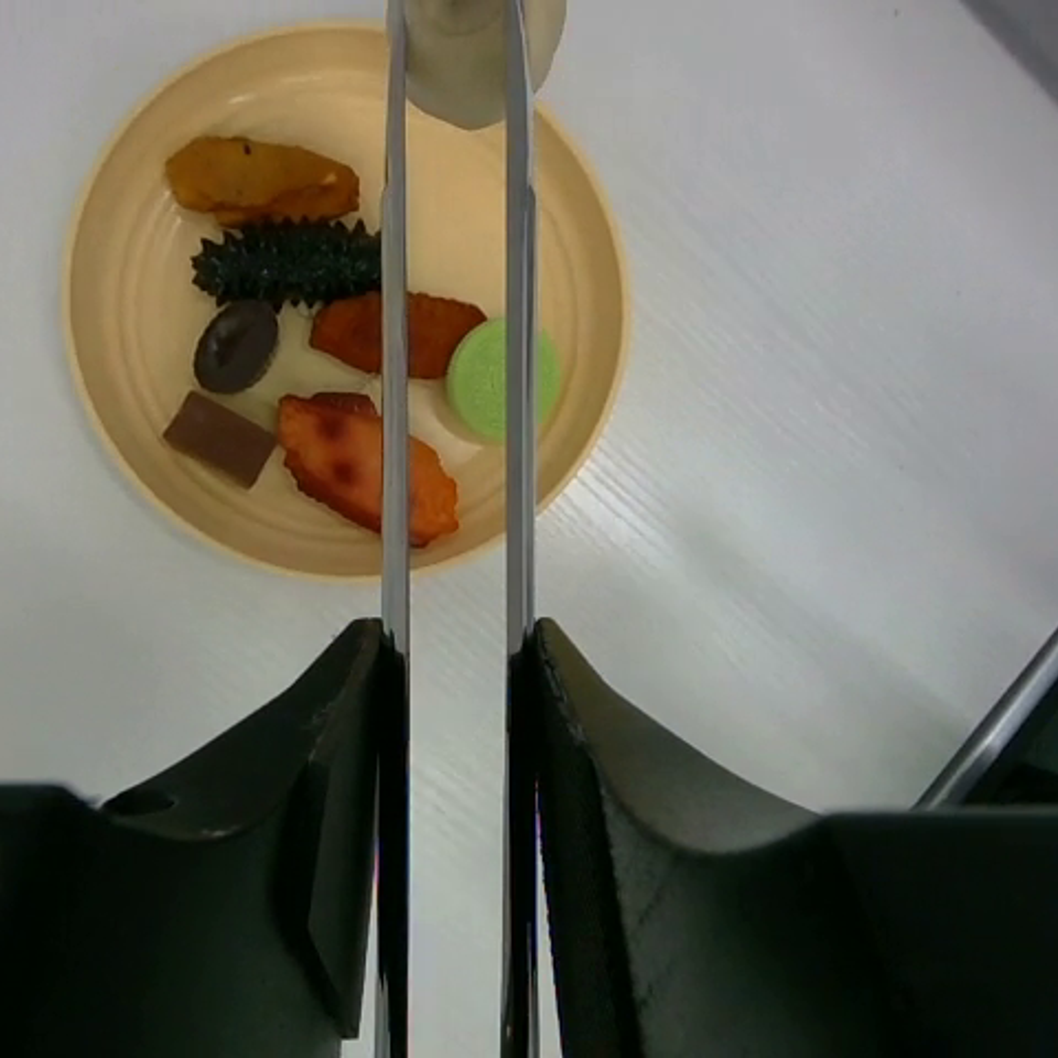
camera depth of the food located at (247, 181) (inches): 12.0
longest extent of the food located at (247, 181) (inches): 2.6
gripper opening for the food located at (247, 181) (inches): 1.1
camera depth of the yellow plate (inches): 12.4
